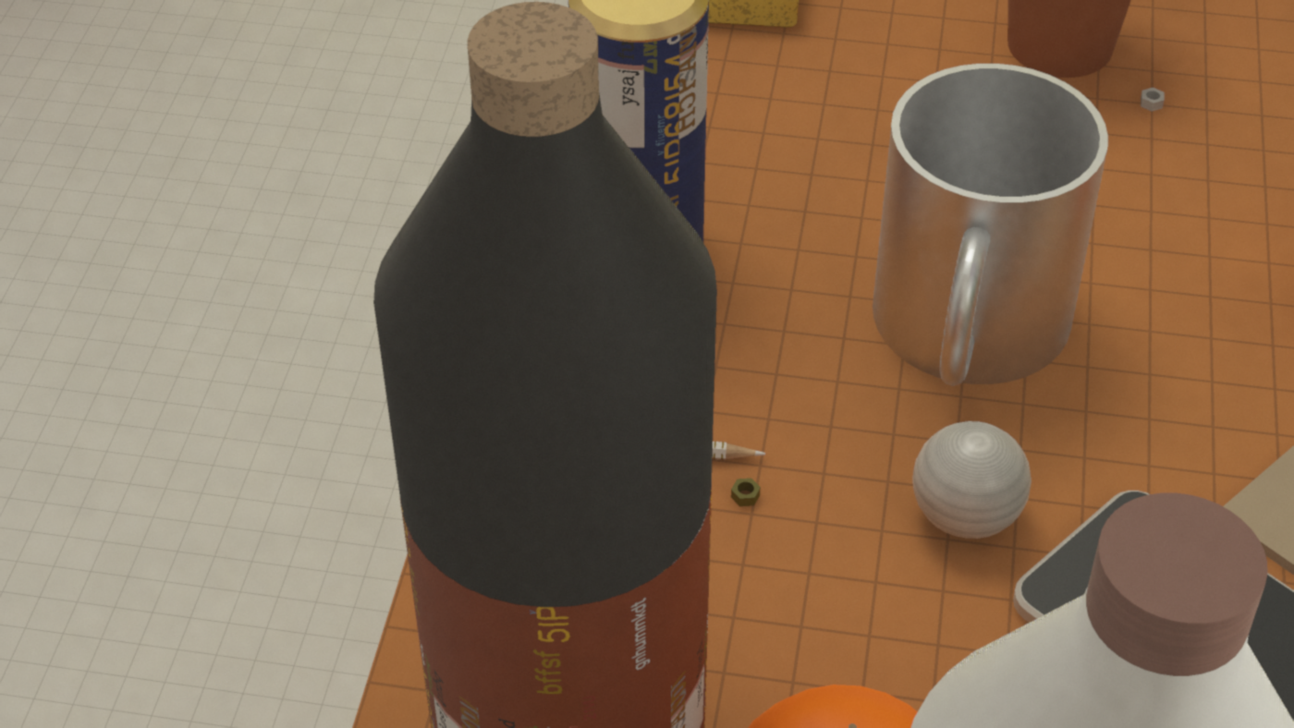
Compute the norm of the vector from the nut @ 1152,99 to the ball @ 971,479.
Roughly 0.284 meters.
What's the z-distance of the ball @ 971,479 from the camera?
Roughly 0.753 meters.
Is the mug @ 986,235 farther from the camera than the nut @ 1152,99? Return a boolean.
False
What's the 3D distance the surface at 506,608 to the mug @ 986,235?
Roughly 0.285 meters.
Is the surface at 1086,170 less than 1 meter away from where the picture was taken? Return a boolean.
True
Depth-wise, which is further back, the surface at 533,246 or the surface at 119,362?
The surface at 119,362.
Estimate the distance between the camera and the surface at 1273,469.
Roughly 0.799 meters.
Work out how far the surface at 1273,469 is from the surface at 912,345.
Roughly 0.145 meters.
